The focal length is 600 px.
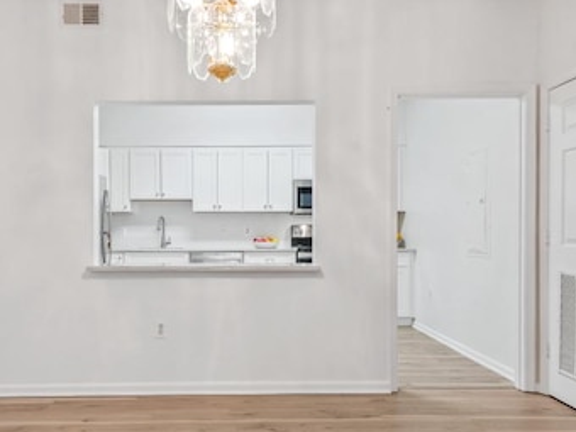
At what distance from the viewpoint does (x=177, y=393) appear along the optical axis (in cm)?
422

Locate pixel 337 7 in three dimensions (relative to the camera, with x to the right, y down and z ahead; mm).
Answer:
(345, -1492, 4418)

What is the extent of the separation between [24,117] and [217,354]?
86.8 inches

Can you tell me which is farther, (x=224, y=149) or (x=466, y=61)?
(x=224, y=149)

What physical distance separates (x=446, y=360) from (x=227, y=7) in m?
4.05

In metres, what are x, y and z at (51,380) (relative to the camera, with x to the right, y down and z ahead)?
(-1.70, 1.18, 4.13)

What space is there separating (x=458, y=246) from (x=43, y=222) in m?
3.92

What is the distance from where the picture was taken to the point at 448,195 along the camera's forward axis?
20.8 ft

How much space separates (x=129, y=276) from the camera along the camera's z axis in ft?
13.9

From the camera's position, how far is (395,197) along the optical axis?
4.44 meters

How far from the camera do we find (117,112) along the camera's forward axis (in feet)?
24.3

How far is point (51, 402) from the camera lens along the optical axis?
3962 mm

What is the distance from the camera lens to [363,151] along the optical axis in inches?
174

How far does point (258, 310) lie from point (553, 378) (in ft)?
6.94

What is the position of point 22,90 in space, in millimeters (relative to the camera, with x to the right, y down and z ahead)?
(-1902, -898, 4163)

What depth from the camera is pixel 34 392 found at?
4098 mm

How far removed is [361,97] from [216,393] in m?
2.38

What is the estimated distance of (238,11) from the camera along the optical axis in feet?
8.76

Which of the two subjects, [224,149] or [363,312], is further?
[224,149]

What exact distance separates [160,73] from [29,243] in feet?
5.05

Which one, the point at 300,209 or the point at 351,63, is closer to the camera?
the point at 351,63
